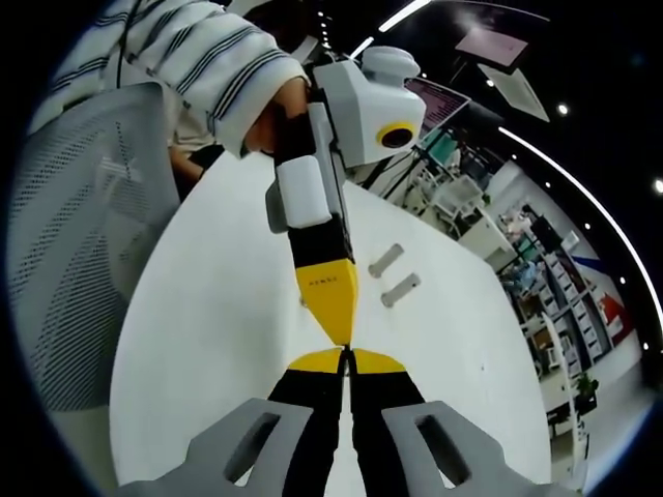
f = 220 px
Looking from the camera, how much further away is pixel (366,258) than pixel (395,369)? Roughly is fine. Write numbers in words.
Twenty-nine centimetres
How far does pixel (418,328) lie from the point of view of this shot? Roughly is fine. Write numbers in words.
Thirty-three centimetres
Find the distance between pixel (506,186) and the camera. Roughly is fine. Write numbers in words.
Four hundred thirty-one centimetres
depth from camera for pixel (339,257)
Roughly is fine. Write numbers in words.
Ten centimetres
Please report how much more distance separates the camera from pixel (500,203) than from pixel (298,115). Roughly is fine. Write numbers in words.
Four hundred twenty-four centimetres
